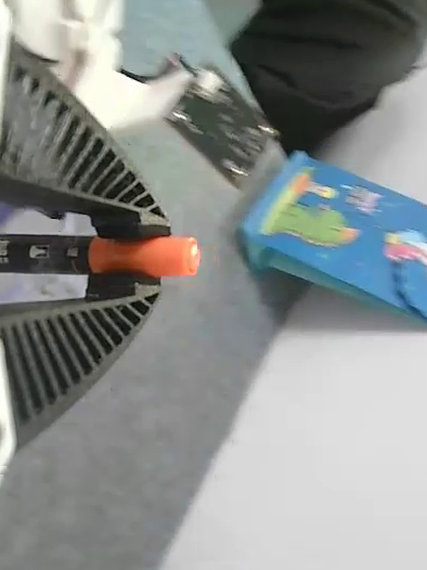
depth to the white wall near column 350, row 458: 50.9 centimeters
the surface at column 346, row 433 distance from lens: 53.4 centimeters
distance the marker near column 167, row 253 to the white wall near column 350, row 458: 46.0 centimeters
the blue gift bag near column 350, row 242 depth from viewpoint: 63.4 centimeters
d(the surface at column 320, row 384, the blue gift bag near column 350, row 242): 18.9 centimeters
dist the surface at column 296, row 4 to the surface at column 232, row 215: 51.4 centimeters
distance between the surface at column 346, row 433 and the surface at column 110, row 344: 48.6 centimeters
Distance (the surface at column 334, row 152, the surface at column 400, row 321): 55.3 centimeters
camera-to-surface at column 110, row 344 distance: 10.4 centimeters
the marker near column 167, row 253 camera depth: 12.1 centimeters
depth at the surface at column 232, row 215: 65.2 centimeters
